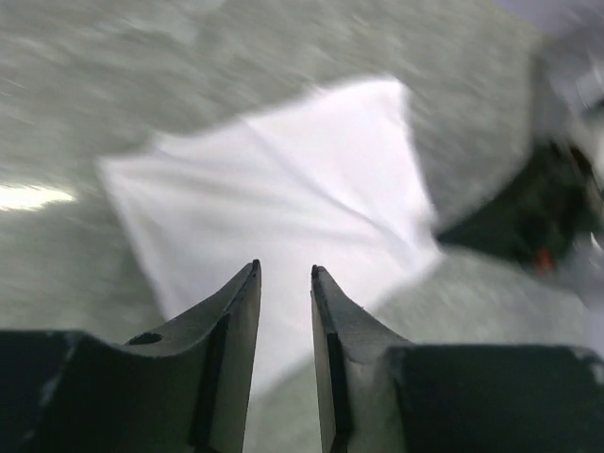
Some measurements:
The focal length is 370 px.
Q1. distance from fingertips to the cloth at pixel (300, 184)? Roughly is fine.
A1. My estimate: 0.19 meters.

